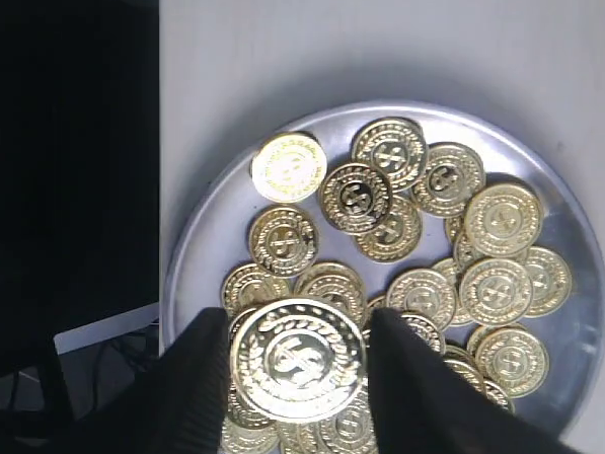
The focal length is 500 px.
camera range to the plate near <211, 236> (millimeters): 230
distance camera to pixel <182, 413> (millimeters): 76
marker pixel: Marker not visible.
